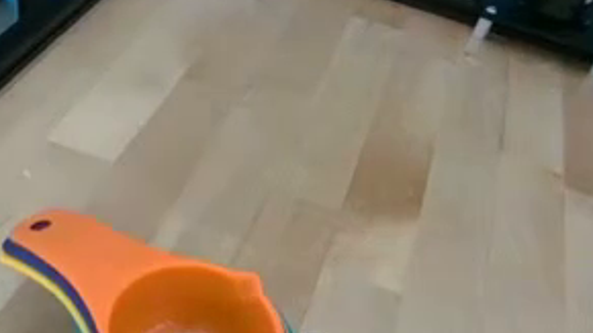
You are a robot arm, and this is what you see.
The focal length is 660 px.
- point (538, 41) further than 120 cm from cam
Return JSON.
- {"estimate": false}
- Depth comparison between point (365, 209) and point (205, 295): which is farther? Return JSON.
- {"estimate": "point (365, 209)"}
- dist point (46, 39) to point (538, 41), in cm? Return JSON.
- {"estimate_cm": 43.6}
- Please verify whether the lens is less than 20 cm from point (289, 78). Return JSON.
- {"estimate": false}
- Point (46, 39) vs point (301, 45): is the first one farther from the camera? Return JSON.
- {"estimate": false}
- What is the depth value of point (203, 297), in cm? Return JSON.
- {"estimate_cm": 28.6}
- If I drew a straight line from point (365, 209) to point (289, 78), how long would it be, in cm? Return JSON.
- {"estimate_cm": 14.3}
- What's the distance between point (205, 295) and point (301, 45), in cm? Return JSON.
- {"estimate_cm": 32.6}
